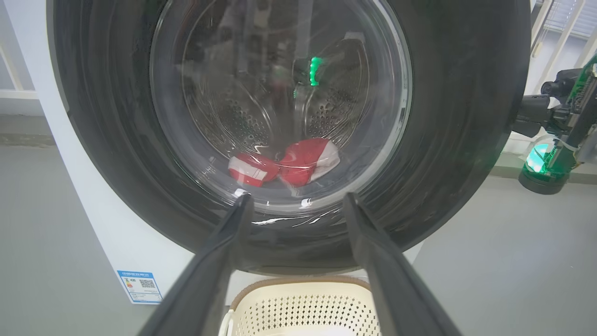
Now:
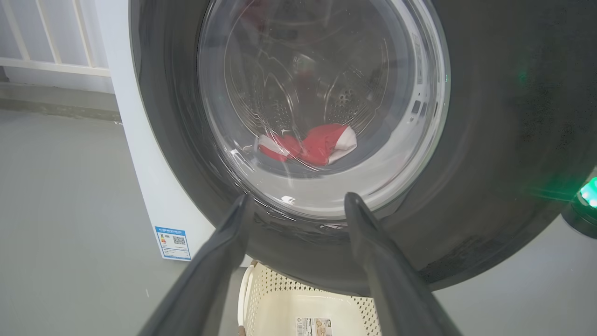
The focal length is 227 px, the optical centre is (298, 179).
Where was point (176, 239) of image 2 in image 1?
[144, 282]
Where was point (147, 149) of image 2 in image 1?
[96, 183]
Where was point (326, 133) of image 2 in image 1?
[307, 150]
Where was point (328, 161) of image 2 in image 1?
[310, 180]
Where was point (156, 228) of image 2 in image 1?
[119, 272]
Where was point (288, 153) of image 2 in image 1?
[264, 175]
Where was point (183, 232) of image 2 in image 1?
[150, 274]
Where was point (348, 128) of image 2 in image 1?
[329, 142]
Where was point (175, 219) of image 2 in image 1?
[139, 259]
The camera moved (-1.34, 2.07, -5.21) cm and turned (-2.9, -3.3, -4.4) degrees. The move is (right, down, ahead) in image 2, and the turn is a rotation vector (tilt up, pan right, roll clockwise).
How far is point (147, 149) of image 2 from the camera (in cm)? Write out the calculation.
In image 1: (96, 183)
Lens distortion: too large to triangulate
Estimated depth ≈ 40.0 cm
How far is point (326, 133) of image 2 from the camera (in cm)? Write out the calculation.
In image 1: (307, 150)
Lens distortion: small
Without the rotation = (307, 150) rotated by (2.9, 3.3, 4.4) degrees = (323, 139)
Parallax in y = 139 − 133 = 6 px, too small to triangulate
Estimated depth ≈ 44.9 cm
